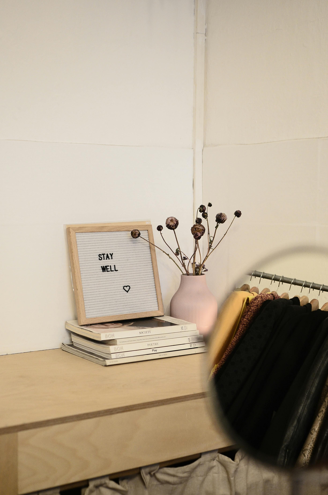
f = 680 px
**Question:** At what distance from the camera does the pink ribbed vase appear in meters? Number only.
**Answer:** 2.06

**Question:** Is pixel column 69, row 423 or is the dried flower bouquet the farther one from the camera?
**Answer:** dried flower bouquet

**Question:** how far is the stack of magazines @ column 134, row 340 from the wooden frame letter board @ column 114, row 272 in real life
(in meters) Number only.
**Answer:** 0.26

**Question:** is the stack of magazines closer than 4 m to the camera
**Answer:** Yes

